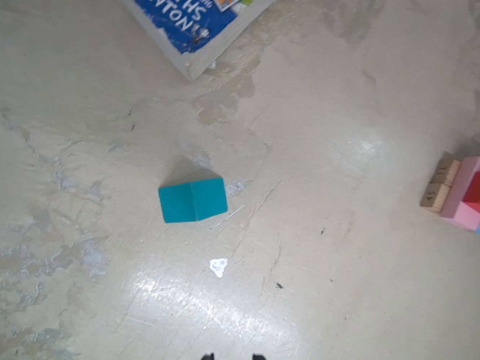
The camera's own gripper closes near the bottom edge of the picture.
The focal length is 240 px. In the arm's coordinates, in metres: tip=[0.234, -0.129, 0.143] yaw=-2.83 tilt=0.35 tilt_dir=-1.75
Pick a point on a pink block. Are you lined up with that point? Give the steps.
Pink block: pixel (461, 213)
Spot straight below the gripper: (207, 245)
Offset right in the picture: about 0.235 m
Offset up in the picture: about 0.026 m
Picture right, in the arm's axes = (cos(yaw), sin(yaw)) = (cos(-2.83), sin(-2.83)) = (-0.952, -0.307)
Picture up, in the arm's axes = (-sin(yaw), cos(yaw)) = (0.307, -0.952)
Move = offset right * picture right + offset up * picture up = 0.235 * (-0.952, -0.307) + 0.026 * (0.307, -0.952) = (-0.216, -0.097) m
Target = tip + move = (0.234, -0.129) + (-0.216, -0.097) = (0.018, -0.226) m
Length of the move = sqrt((-0.216)^2 + (-0.097)^2) = 0.237 m
Lined up (within 0.02 m)? 0.237 >= 0.02, so no
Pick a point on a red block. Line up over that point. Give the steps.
Red block: pixel (478, 183)
Spot straight below the gripper: (207, 245)
Offset right in the picture: about 0.240 m
Offset up in the picture: about 0.052 m
Picture right, in the arm's axes = (cos(yaw), sin(yaw)) = (cos(-2.83), sin(-2.83)) = (-0.952, -0.307)
Picture up, in the arm's axes = (-sin(yaw), cos(yaw)) = (0.307, -0.952)
Move = offset right * picture right + offset up * picture up = 0.240 * (-0.952, -0.307) + 0.052 * (0.307, -0.952) = (-0.213, -0.123) m
Target = tip + move = (0.234, -0.129) + (-0.213, -0.123) = (0.021, -0.252) m
Length of the move = sqrt((-0.213)^2 + (-0.123)^2) = 0.246 m
Lined up already (within 0.02 m)? 0.246 >= 0.02, so no
